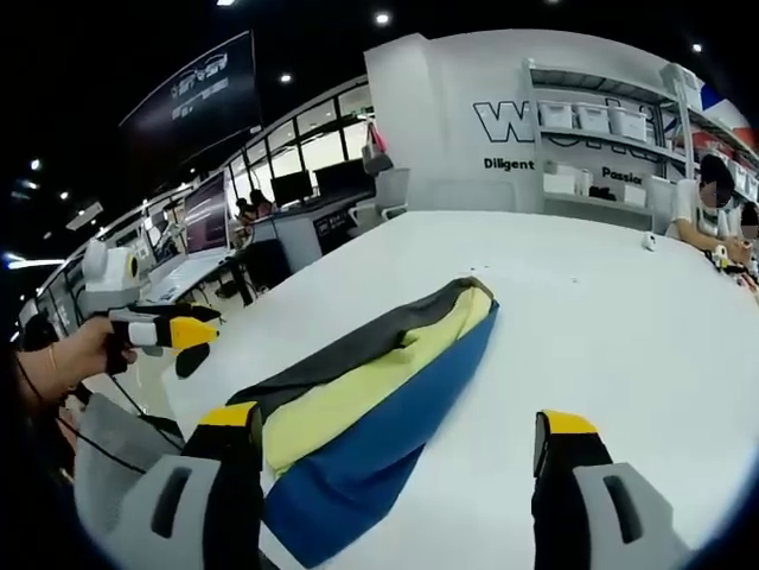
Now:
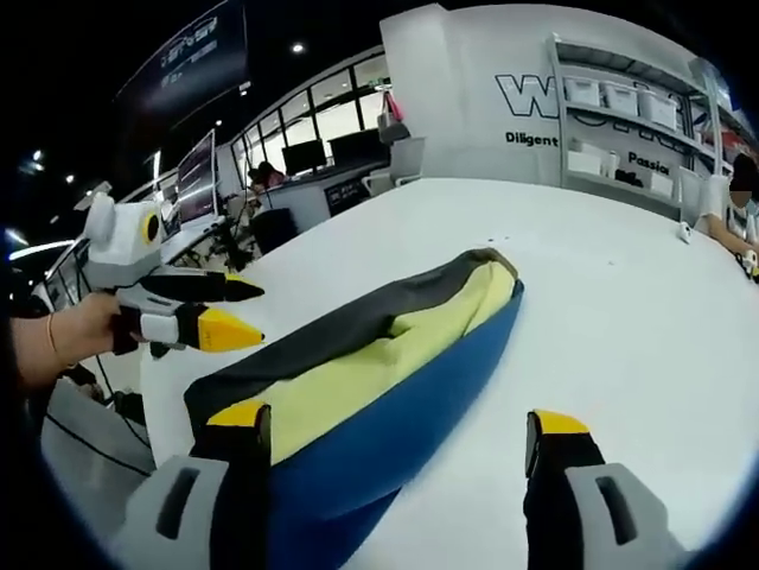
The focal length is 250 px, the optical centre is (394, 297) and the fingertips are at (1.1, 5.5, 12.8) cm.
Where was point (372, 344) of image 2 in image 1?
[390, 353]
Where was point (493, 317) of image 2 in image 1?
[476, 328]
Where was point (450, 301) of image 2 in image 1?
[443, 319]
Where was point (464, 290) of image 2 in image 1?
[454, 310]
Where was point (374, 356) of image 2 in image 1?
[392, 361]
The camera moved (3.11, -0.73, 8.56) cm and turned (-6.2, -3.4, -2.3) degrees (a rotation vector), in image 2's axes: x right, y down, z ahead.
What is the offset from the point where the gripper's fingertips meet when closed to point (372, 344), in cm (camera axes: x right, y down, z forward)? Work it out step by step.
Same point in image 1: (390, 353)
Lens distortion: small
Corrected for the turn = (390, 353) rotated by (6.2, 3.4, 2.3) degrees = (403, 325)
Parallax in x = 403 - 372 = 31 px
Pixels from centre = 403 - 394 = 9 px
Depth = (focal length * move right - pixels from centre * move ahead) / parallax = (250 * 3.11 - 9 * 8.56) / 31 = (777.5 - 77.04) / 31 = 700.46 / 31 = 22.6 cm
Right of the camera: about -2.0 cm
Down from the camera: about 4.4 cm
Offset = (right, down, depth) - fingertips = (-2.0, 4.4, 22.6) - (1.1, 5.5, 12.8) = (-3.1, -1.1, 9.8) cm
Would closing now pinch that exact spot? no
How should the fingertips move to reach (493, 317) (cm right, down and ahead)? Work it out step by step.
Same point in image 1: (476, 328)
Lens distortion: small
Corrected for the turn = (476, 328) rotated by (6.2, 3.4, 2.3) degrees = (491, 305)
Parallax in y = 305 - 317 = -12 px
Pixels from centre = 305 - 297 = 8 px
Depth = (focal length * move down - pixels from centre * move ahead) / parallax = (250 * (-0.73) - 8 * 8.56) / (-12) = (-182.5 - 68.48) / (-12) = -250.98 / (-12) = 20.9 cm
Right of the camera: about 8.8 cm
Down from the camera: about 1.8 cm
Offset = (right, down, depth) - fingertips = (8.8, 1.8, 20.9) - (1.1, 5.5, 12.8) = (7.7, -3.7, 8.1) cm
Would closing now pinch that exact spot? no
